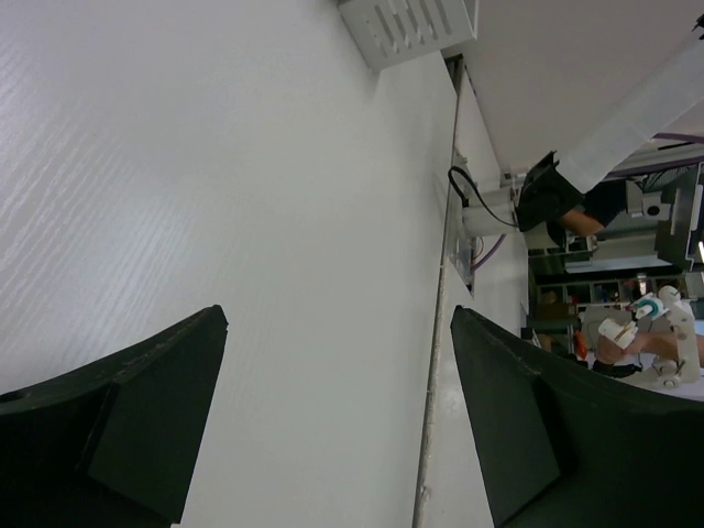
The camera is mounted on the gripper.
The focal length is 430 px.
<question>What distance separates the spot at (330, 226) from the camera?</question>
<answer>34.2 cm.</answer>
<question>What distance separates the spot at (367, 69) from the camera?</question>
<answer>43.4 cm.</answer>
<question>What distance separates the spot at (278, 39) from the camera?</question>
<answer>30.7 cm.</answer>
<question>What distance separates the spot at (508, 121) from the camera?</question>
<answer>86.3 cm.</answer>
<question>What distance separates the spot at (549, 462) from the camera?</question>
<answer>7.8 cm.</answer>
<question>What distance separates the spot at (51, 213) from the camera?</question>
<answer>16.6 cm.</answer>
